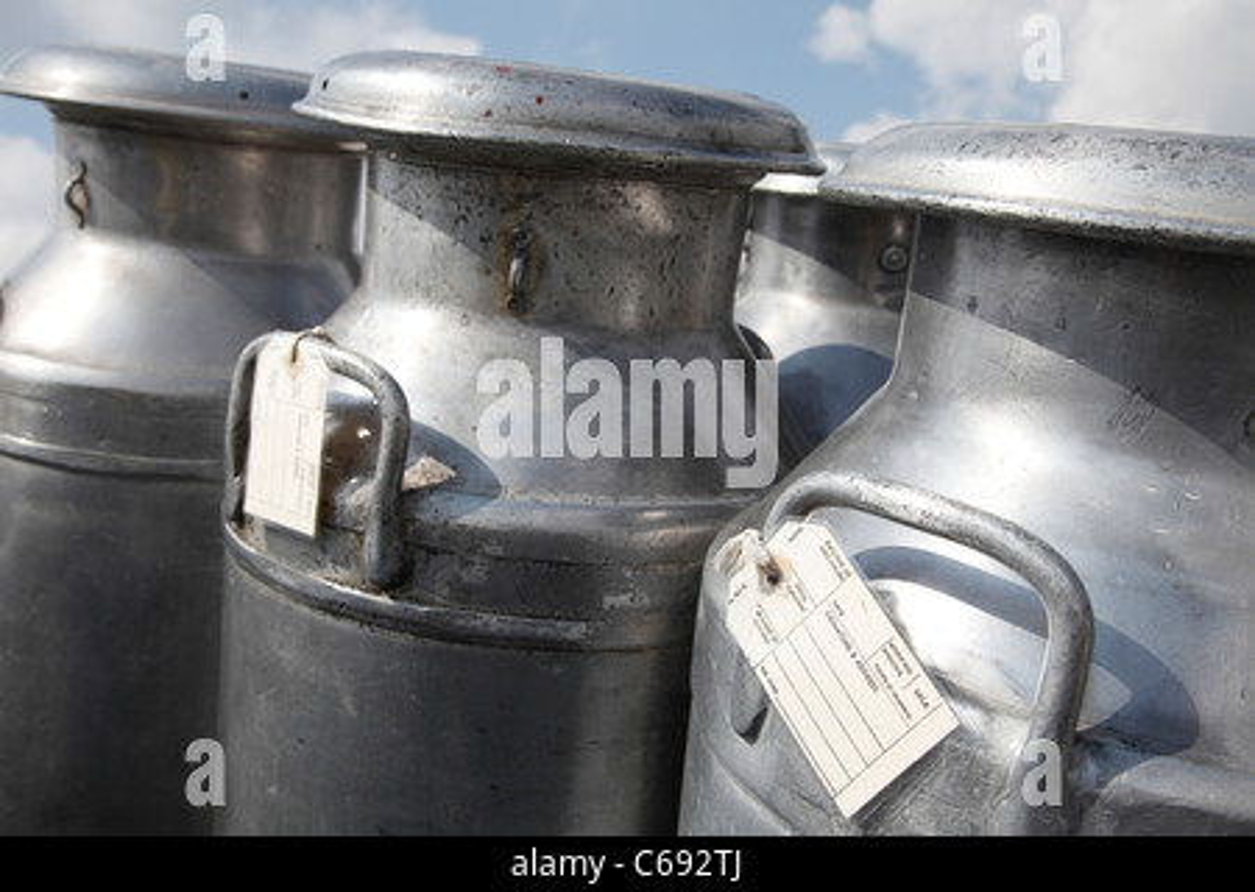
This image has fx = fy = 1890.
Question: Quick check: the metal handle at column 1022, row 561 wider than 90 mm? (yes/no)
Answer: yes

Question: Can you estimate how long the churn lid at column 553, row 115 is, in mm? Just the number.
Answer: 248

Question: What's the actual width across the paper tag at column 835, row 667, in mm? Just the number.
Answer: 58

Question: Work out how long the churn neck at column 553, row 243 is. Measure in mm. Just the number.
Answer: 189

